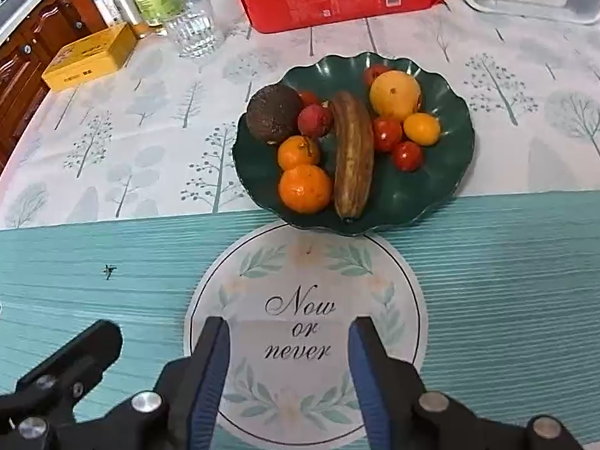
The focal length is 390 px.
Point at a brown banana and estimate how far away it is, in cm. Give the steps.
Pixel: (354, 160)
Edge pixels: (334, 155), (374, 154)
Span in the image = √((374 − 334)² + (155 − 154)²) = 40 px
Real span ≈ 3.5 cm
Distance from the camera = focal length × real span / span in the image = 390 × 3.5 / 40 = 34.1 cm
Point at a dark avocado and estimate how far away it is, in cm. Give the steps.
Pixel: (272, 112)
Edge pixels: (248, 128), (301, 98)
Span in the image = √((301 − 248)² + (128 − 98)²) = 61 px
Real span ≈ 6.1 cm
Distance from the camera = focal length × real span / span in the image = 390 × 6.1 / 61 = 39.0 cm
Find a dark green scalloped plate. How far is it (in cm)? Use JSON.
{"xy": [447, 163], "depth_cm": 33.7}
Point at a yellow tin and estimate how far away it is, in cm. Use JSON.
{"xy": [92, 57], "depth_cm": 58.8}
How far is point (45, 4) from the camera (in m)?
1.375
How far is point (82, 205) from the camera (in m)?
0.452
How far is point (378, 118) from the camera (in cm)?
36.5
